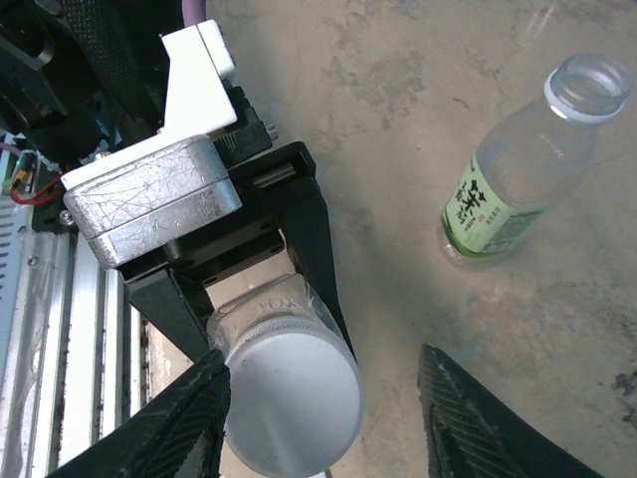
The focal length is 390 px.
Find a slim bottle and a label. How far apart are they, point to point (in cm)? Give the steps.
Slim bottle: pixel (533, 158), depth ≈ 23.4 cm
Label: pixel (483, 226), depth ≈ 29.4 cm
Difference across the image ≈ 4.0 cm
Depth difference = 29.4 − 23.4 = 6.0 cm
Total distance = √(difference across the image² + depth difference²) = √(4.0² + 6.0²) = 7.2 cm
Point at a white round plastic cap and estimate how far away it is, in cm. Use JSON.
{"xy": [295, 415], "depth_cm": 10.1}
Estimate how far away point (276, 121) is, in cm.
44.5
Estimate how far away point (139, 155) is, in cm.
10.2
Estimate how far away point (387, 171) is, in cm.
41.7
